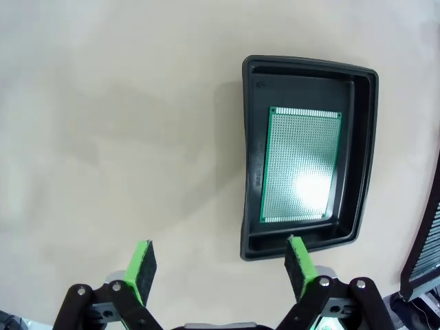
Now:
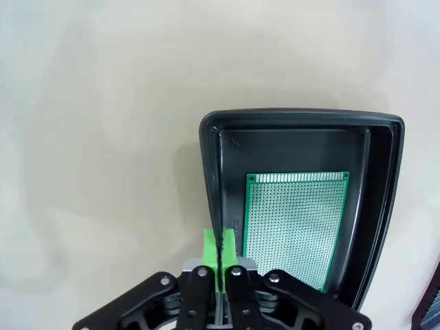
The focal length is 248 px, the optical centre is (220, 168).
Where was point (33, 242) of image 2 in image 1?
[85, 163]
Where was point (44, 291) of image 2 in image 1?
[81, 217]
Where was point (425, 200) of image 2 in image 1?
[406, 154]
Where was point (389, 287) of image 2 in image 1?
[379, 231]
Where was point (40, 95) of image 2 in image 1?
[122, 36]
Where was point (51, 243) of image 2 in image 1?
[105, 163]
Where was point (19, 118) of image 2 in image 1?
[97, 52]
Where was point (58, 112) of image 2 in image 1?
[138, 50]
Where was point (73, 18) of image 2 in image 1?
out of view
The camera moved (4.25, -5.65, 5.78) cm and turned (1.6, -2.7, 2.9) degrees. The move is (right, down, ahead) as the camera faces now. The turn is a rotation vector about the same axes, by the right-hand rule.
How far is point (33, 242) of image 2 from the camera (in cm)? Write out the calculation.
Match in image 1: (85, 163)
Lens distortion: too large to triangulate
Estimated depth ~ 16.6 cm
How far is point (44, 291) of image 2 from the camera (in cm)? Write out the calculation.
Match in image 1: (81, 217)
Lens distortion: too large to triangulate
Estimated depth ~ 18.1 cm
